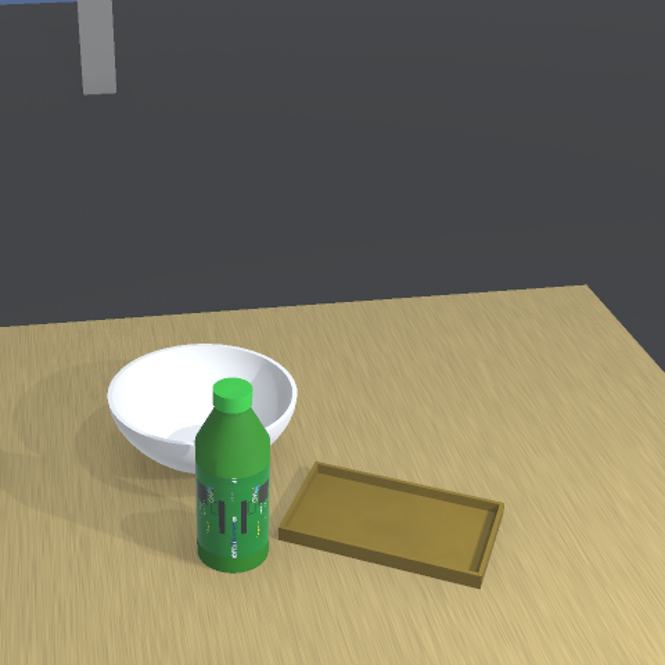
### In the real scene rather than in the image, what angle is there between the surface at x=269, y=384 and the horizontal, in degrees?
64

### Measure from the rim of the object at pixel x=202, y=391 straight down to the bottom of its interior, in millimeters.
60

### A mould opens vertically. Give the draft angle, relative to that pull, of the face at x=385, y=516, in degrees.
90

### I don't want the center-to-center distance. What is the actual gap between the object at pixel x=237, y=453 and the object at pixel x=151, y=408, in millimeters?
28

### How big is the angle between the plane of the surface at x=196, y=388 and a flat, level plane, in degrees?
50

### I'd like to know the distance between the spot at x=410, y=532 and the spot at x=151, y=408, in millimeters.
271

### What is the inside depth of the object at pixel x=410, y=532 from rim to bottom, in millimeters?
9

